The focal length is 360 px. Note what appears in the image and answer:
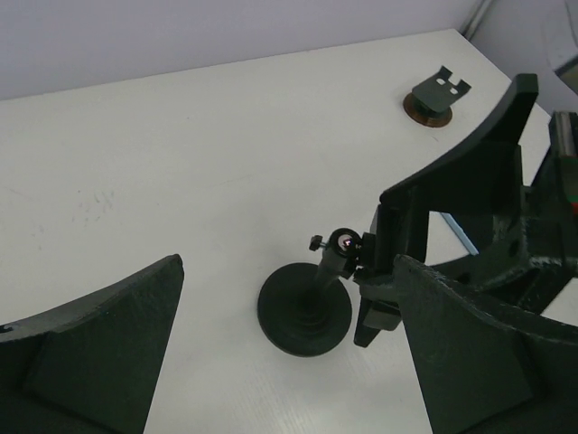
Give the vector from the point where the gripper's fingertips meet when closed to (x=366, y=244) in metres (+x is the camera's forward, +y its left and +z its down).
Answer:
(0.123, -0.060, 0.000)

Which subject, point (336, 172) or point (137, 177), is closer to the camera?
point (137, 177)

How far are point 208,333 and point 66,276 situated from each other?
174 mm

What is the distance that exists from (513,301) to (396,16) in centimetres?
75.2

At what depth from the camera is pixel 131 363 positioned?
0.10 meters

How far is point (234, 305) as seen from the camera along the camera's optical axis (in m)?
0.41

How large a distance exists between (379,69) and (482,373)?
717 mm

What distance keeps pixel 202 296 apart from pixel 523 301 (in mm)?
336

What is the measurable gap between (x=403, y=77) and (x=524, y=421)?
0.73m

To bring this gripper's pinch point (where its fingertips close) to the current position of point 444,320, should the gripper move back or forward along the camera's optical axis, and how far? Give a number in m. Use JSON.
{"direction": "back", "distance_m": 0.050}

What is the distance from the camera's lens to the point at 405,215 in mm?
243

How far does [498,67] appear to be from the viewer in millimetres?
818

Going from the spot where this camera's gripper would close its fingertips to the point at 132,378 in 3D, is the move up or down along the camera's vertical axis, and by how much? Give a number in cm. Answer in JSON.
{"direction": "down", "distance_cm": 2.9}

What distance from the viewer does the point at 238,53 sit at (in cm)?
63.7

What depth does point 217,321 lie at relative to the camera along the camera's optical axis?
1.303 feet

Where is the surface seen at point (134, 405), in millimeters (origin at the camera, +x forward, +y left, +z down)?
(105, 47, 54)

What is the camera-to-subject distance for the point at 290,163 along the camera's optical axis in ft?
1.75

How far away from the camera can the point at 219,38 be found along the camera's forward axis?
596mm

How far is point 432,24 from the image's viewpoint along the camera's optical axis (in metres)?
0.79

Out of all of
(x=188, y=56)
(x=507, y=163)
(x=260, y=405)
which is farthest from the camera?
(x=188, y=56)

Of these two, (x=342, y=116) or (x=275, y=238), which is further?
(x=342, y=116)

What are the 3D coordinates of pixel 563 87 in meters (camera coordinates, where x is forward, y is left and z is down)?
(0.717, -0.557, -0.277)

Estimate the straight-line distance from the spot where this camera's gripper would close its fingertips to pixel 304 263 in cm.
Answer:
29.6

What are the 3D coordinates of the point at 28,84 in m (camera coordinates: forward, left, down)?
(0.524, 0.392, -0.206)

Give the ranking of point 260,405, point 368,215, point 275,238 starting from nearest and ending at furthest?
1. point 260,405
2. point 275,238
3. point 368,215

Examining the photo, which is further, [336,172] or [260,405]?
[336,172]

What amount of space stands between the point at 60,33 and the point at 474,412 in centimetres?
62.6
